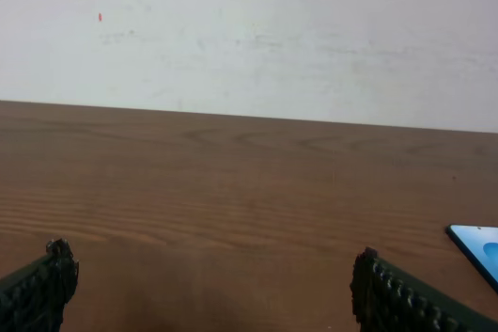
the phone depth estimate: 34.1 cm
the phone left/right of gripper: right
